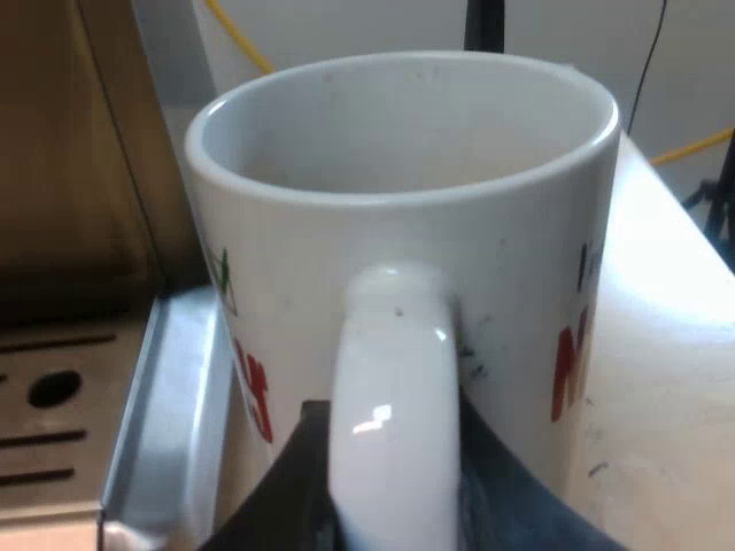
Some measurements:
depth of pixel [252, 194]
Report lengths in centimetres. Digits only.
11.3

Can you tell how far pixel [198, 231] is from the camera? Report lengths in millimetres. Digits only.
297

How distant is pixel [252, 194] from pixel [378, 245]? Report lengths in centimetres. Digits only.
2.2

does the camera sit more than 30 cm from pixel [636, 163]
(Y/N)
Y.

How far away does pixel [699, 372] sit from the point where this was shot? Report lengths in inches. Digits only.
12.7

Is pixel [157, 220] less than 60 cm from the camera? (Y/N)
Y.

